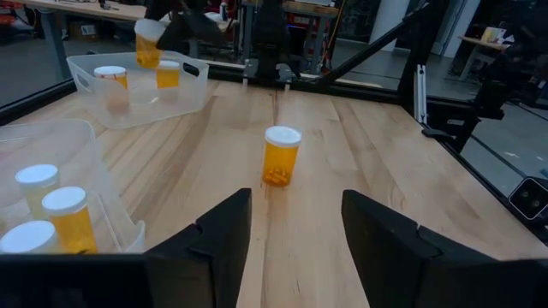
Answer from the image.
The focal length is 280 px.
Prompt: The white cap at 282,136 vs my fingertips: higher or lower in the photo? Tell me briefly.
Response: In the photo, the white cap at 282,136 appears higher than the fingertips.

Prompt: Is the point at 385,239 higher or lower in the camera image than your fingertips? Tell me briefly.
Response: The point at 385,239 is lower in the camera image.

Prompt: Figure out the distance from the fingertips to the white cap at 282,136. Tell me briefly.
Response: roughly 22.7 centimeters

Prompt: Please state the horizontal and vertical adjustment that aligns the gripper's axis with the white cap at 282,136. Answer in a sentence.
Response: The gripper should go 0.3 centimeters left and 3.5 centimeters down.

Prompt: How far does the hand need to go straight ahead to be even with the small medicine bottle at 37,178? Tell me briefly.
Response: Close to 9.9 centimeters.

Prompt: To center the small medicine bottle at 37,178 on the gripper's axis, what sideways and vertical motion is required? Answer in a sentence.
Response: Go 19.8 centimeters left and 3.4 centimeters down.

